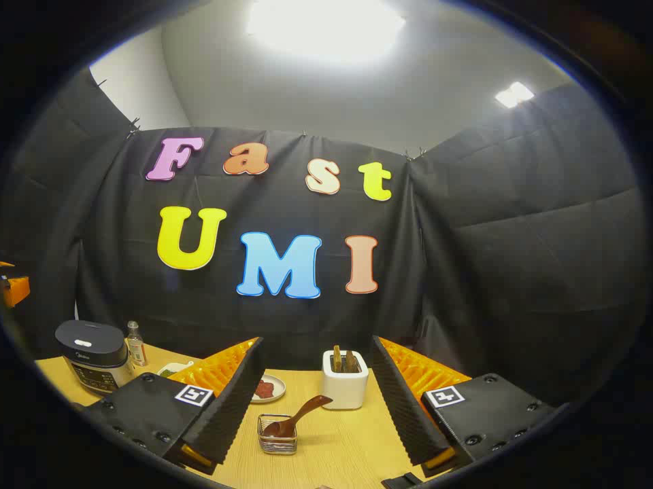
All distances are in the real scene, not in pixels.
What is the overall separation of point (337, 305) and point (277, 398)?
0.556 meters

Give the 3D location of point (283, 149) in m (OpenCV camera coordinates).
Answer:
(-0.232, -0.596, 1.097)

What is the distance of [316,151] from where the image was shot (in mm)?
1158

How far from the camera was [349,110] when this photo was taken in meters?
2.056

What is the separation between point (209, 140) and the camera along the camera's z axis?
0.945 m

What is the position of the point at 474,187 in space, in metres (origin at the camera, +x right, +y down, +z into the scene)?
(0.680, -0.299, 0.812)

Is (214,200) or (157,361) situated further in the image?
(214,200)

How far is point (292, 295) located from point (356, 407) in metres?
0.599

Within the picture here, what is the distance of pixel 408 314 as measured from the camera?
3.278ft

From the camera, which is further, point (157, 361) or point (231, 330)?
point (231, 330)

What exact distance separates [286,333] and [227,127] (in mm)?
1295

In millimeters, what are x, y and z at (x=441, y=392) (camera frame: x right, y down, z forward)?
(48, 69, 60)

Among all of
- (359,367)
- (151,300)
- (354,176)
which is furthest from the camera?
(354,176)

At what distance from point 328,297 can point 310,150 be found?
905 millimetres

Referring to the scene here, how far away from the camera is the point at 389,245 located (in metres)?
1.098

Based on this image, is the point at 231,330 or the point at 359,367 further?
the point at 231,330

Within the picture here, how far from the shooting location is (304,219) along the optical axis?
3.370ft

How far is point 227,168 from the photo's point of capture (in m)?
0.964

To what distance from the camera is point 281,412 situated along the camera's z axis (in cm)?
42.7

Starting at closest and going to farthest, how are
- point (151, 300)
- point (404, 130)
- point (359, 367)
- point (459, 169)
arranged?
point (359, 367) → point (151, 300) → point (459, 169) → point (404, 130)

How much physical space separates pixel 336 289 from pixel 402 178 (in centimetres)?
84.3

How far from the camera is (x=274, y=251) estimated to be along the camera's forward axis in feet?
3.128

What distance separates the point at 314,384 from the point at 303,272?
0.542m
